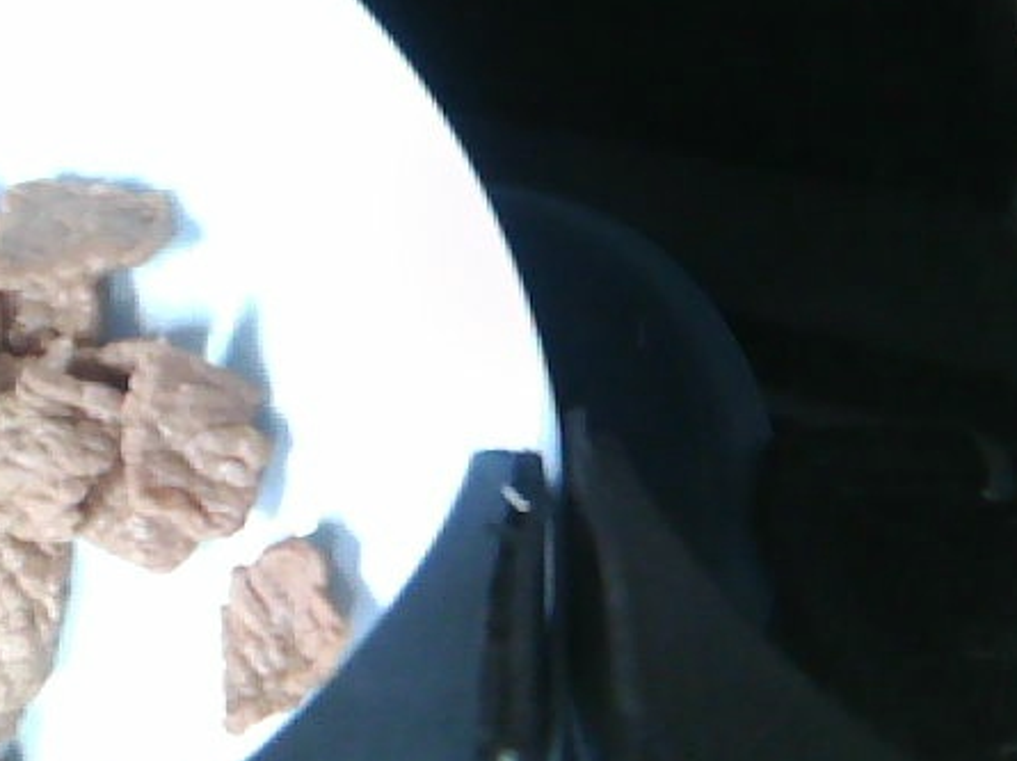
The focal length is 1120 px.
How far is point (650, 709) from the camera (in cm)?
6.9
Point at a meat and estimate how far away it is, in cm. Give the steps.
Position in the image: (286, 636)
Opposite edges: (285, 540), (285, 709)
Size in pixels = 709 - 540 = 169 px
Real size: about 2.0 cm
Distance = focal length * real size / size in pixels = 1120 * 2.0 / 169 = 13.3 cm
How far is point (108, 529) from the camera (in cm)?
14.9
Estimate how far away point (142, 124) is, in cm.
15.3
